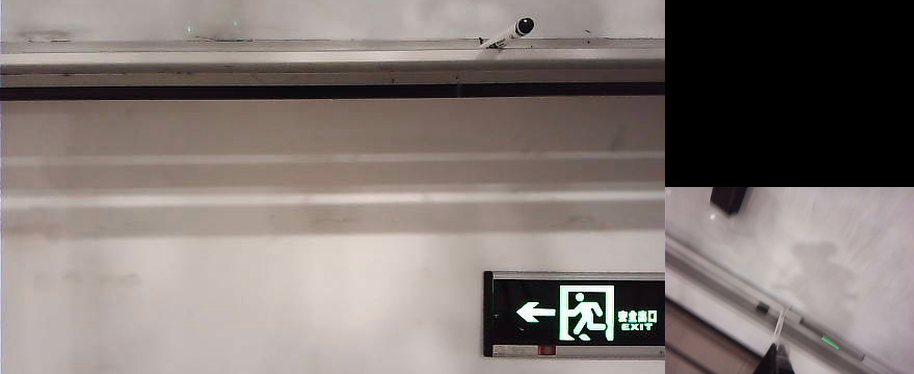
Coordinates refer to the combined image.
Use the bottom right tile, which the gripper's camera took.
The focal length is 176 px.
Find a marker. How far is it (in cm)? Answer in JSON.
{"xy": [779, 325], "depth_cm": 43.5}
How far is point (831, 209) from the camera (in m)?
0.300
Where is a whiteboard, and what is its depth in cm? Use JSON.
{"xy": [851, 245], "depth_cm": 31.9}
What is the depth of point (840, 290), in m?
0.384
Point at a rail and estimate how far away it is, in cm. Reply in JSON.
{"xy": [735, 292], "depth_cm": 48.6}
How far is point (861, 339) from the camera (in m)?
0.445
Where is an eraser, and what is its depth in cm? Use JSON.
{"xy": [729, 198], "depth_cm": 32.8}
